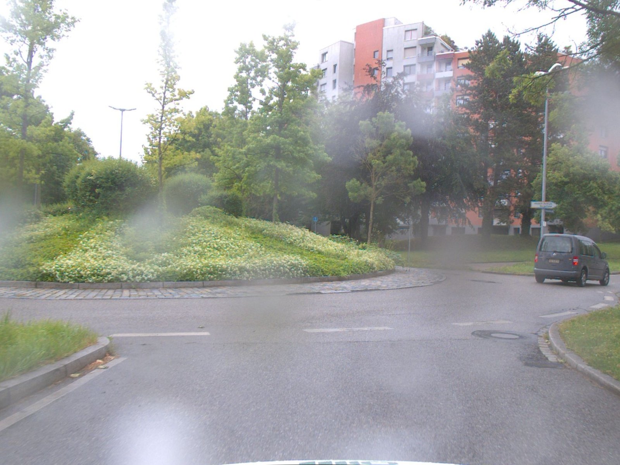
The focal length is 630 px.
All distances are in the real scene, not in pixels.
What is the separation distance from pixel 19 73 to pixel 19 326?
1743 centimetres

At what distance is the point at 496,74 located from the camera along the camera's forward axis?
10947 millimetres

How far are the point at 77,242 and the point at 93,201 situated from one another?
3933 millimetres

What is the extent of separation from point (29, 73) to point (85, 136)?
56660 mm

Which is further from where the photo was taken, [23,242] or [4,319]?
[23,242]

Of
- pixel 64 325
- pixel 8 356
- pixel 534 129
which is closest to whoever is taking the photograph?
pixel 8 356

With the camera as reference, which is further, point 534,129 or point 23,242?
point 534,129

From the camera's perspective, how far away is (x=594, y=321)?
10113 millimetres

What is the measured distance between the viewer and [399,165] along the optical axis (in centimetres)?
4169

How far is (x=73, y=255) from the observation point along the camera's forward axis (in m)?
16.7

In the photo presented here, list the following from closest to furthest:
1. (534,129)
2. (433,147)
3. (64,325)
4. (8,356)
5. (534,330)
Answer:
(8,356)
(64,325)
(534,330)
(433,147)
(534,129)

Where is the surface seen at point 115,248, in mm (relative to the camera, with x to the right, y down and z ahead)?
(-5408, 427, 17460)

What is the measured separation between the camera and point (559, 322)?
1094 cm

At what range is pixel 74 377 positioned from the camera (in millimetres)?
6236

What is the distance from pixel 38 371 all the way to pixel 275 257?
1199 centimetres

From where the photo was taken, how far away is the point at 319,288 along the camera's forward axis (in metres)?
15.8

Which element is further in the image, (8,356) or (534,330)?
(534,330)

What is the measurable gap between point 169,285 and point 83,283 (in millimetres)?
2081

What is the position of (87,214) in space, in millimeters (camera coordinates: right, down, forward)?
(-7670, -582, 21621)

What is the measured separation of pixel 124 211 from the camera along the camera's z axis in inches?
853

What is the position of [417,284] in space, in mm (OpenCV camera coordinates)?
(3172, 1466, 18468)

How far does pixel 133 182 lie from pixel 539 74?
14.7 metres

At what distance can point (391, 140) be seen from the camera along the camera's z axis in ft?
133
